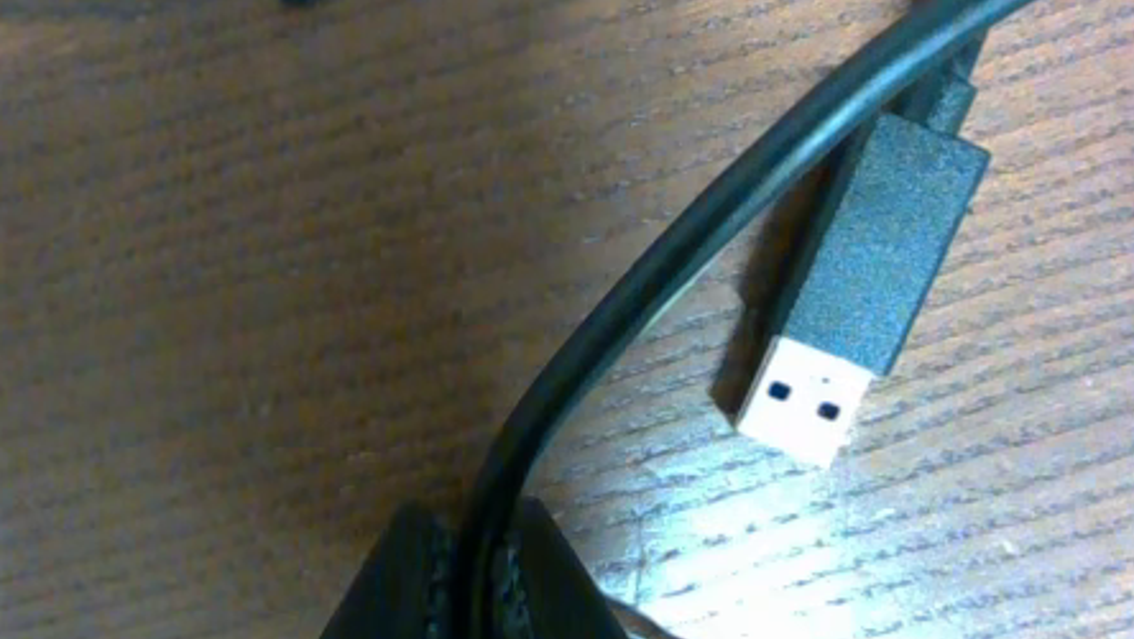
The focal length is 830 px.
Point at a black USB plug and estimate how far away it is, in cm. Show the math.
Pixel: (907, 175)
Edges: (780, 448), (926, 130)
Apparent span = √((926 - 780)² + (448 - 130)²) = 350 px
Actual span ≈ 3.9 cm
Depth = focal length × actual span / apparent span = 830 × 3.9 / 350 = 9.2 cm
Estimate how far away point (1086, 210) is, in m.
0.10
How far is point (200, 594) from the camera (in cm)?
9.8
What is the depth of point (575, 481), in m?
0.10
